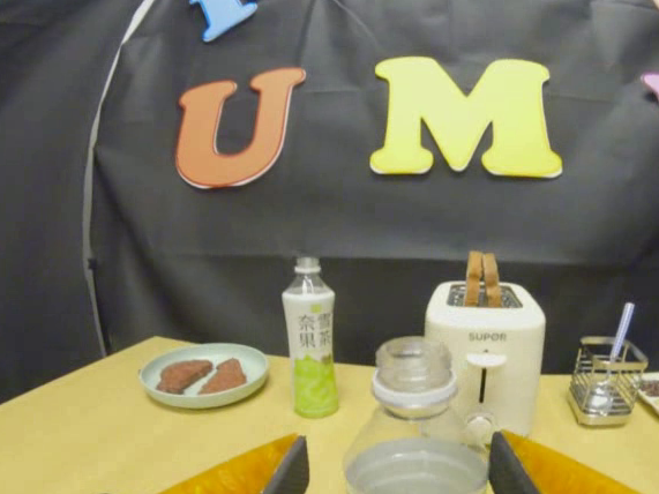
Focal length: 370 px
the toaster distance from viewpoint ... 13.4 in
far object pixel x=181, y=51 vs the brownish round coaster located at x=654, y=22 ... Not in frame
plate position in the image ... x=203, y=375
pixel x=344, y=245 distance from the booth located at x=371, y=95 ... Not visible
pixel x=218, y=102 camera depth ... 30.4 in
